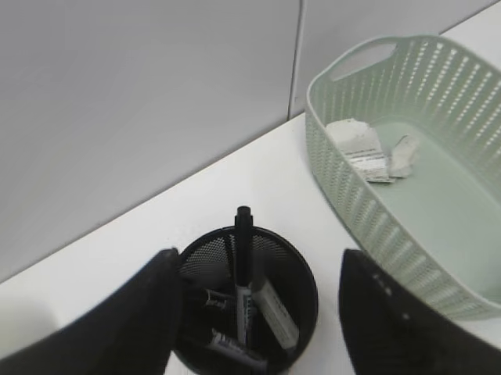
[request] how much further does the gripper need to advance to be level with the pen holder at x=301, y=269
Give it in centimetres.
[reply] 7.8 cm
[request] How far in front of the tool tip does the basket at x=437, y=242 sit along the gripper's axis, ignoring sideways offset? Give it in centimetres.
[reply] 18.0 cm
[request] How far past the fingertips, in the pointing direction, is the black pen at x=242, y=266? Give it in centimetres.
[reply] 8.3 cm
[request] Does the pen holder at x=301, y=269 lie left or right of the jaws?
[reply] right
[request] What would it take, sideways and vertically, for the arm to point at the grey eraser at x=275, y=313? Give it in centimetres.
[reply] right: 1.0 cm, down: 6.5 cm
[request] Please estimate how far the grey eraser at x=275, y=313 lies ahead of the gripper tips along its pointing axis. Give it in centimetres.
[reply] 6.3 cm
[request] Operator check: the basket at x=437, y=242 left or right of TCP?
[reply] right
